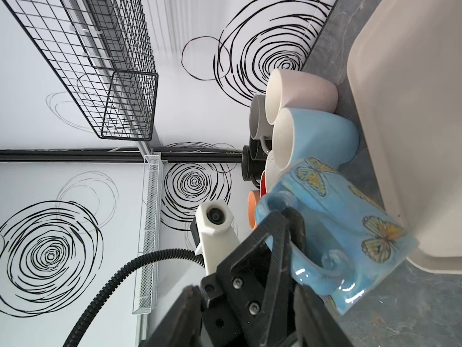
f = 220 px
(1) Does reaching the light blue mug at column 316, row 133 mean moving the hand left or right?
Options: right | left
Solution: right
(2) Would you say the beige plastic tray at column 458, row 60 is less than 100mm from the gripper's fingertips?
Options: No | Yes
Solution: No
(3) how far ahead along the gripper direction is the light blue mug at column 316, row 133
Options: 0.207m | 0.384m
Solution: 0.207m
